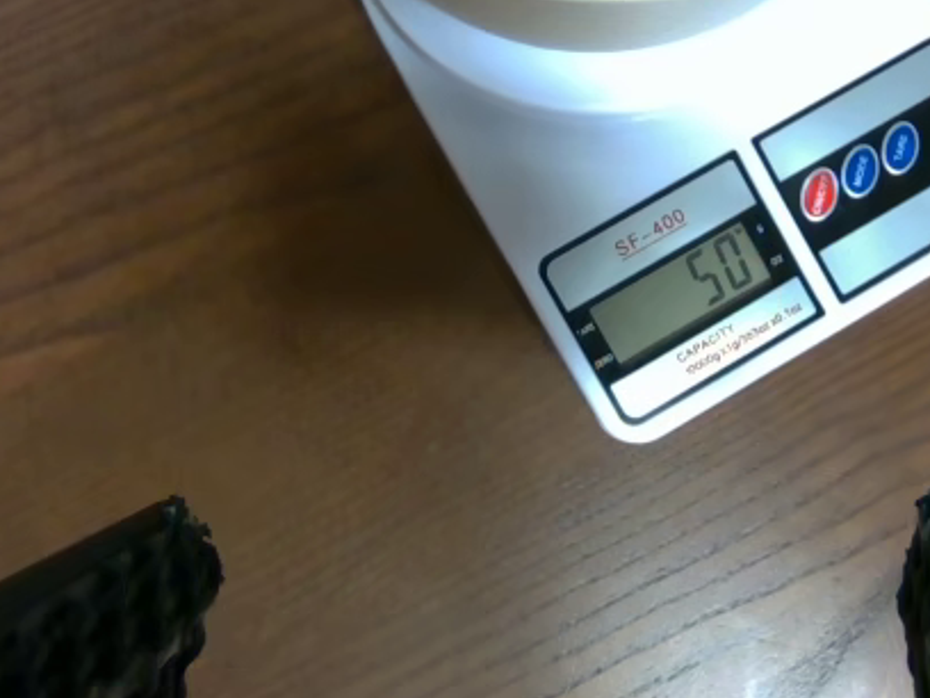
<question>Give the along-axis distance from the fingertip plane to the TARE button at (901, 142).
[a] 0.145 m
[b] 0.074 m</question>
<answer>a</answer>
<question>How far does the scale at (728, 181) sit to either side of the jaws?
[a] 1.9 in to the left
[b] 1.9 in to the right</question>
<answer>b</answer>
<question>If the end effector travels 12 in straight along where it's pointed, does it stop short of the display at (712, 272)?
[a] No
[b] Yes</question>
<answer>a</answer>
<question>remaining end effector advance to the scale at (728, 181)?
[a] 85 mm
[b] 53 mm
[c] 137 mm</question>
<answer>c</answer>
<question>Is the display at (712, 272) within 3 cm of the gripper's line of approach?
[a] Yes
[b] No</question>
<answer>b</answer>
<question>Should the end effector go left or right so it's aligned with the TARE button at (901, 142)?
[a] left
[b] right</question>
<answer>b</answer>
